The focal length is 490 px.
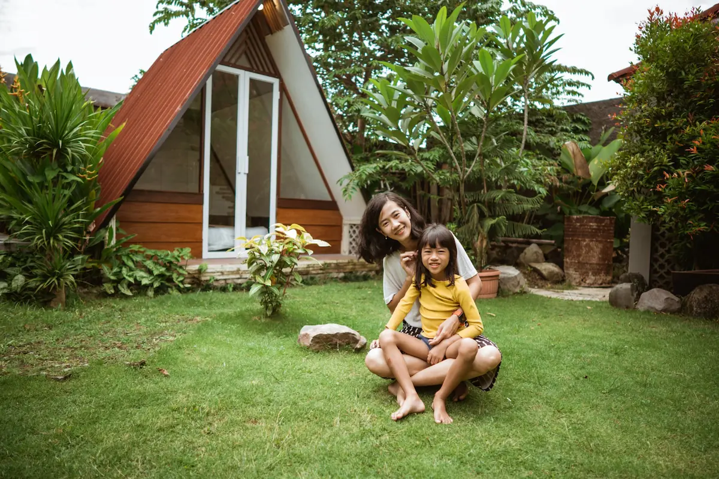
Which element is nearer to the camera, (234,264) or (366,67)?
(234,264)

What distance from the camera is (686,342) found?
3633 mm

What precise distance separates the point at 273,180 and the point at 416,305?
4.51 meters

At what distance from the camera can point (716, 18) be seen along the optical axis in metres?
4.97

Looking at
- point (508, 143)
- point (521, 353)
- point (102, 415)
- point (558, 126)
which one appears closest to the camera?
point (102, 415)

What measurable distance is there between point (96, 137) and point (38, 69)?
1053mm

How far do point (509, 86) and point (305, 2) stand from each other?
5.68 m

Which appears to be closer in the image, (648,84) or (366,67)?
(648,84)

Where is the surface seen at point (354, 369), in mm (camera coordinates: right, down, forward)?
(-31, 798, 3021)

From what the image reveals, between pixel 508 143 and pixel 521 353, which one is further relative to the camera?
pixel 508 143

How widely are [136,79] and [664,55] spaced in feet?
35.7

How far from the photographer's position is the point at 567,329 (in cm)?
408

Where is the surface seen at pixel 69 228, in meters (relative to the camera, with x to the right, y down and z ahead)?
(-2.53, -0.10, 4.29)

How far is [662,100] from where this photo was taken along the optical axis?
187 inches

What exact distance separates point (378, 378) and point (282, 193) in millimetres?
4542

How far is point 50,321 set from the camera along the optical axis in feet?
12.6

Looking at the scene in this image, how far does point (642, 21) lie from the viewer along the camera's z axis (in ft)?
16.0

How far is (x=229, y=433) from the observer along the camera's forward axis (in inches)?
83.0

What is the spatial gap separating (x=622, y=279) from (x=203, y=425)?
211 inches

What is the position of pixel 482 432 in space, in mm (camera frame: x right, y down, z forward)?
(535, 844, 2146)

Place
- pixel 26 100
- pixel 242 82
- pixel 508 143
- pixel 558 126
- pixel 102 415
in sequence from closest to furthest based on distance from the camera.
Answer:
pixel 102 415
pixel 26 100
pixel 508 143
pixel 242 82
pixel 558 126

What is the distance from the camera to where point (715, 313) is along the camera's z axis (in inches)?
175

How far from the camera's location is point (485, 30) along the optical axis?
4.83m
